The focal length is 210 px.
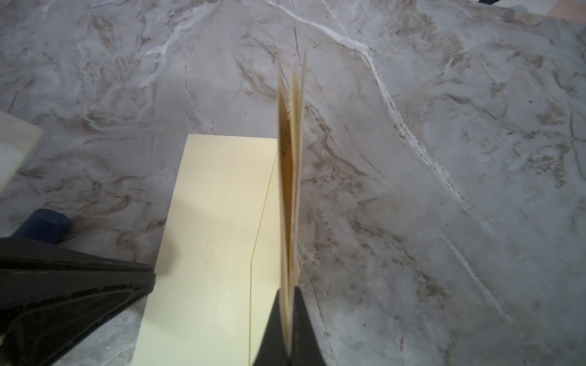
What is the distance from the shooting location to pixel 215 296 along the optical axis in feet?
0.541

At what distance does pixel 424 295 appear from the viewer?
6.21 inches

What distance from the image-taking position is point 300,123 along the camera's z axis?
209 mm

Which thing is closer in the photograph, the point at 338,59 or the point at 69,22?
the point at 338,59

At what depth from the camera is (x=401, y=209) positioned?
178 mm

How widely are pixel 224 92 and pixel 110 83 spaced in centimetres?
13.8

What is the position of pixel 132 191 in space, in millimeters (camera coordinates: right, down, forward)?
(-149, 9, 197)

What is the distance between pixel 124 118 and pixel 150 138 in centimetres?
4.2

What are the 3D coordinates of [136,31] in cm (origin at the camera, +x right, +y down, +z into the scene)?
(-19.5, -18.0, 26.4)

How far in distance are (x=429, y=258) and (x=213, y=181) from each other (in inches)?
7.71

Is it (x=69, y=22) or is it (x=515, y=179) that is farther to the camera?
(x=69, y=22)

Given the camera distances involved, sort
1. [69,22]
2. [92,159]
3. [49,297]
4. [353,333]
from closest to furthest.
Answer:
[49,297], [353,333], [92,159], [69,22]

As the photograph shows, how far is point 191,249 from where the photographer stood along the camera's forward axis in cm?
17.7

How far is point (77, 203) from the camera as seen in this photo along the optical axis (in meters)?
0.196

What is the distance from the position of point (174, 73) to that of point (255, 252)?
0.212 meters

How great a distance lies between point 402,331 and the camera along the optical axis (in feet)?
0.498

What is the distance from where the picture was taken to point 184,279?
0.170 metres
